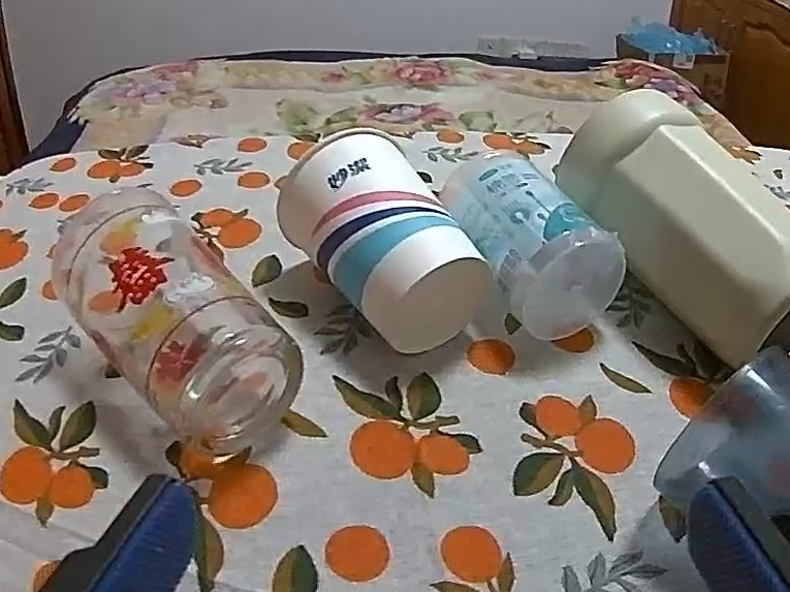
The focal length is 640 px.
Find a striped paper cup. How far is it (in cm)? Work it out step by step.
Position in the image: (354, 204)
Edges: (310, 151), (456, 333)
Span in pixels = sqrt((456 - 310)^2 + (333 - 151)^2) = 233 px
Actual span ≈ 10.3 cm
Depth = focal length * actual span / span in pixels = 640 * 10.3 / 233 = 28.3 cm
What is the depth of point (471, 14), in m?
2.141
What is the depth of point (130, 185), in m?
0.368
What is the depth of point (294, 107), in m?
1.157
